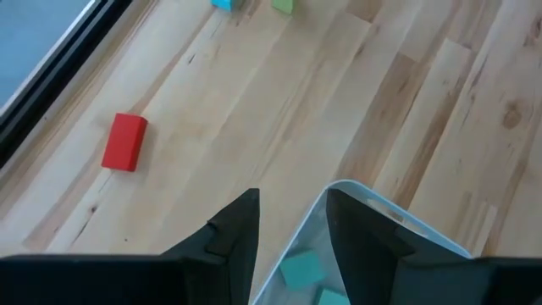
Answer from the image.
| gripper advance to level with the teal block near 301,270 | 11 centimeters. |
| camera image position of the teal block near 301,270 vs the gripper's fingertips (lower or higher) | Lower. |
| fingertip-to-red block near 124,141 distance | 24 centimeters. |
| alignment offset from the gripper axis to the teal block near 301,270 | Right: 2 centimeters and down: 14 centimeters. |
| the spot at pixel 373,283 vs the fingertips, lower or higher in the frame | Lower. |
